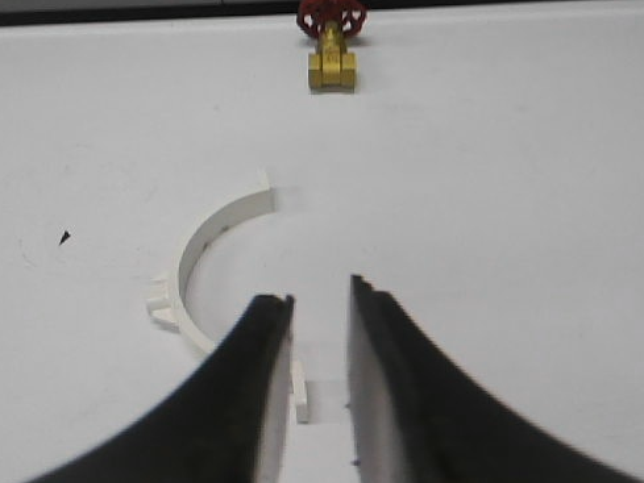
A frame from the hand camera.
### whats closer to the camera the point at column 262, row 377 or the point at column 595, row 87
the point at column 262, row 377

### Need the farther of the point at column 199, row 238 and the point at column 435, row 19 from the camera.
the point at column 435, row 19

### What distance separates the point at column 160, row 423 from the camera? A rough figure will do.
0.08 meters

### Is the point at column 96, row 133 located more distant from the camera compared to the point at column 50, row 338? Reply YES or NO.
YES

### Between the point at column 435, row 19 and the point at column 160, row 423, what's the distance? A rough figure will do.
0.49 meters

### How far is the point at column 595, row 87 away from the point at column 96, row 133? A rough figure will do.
0.35 meters

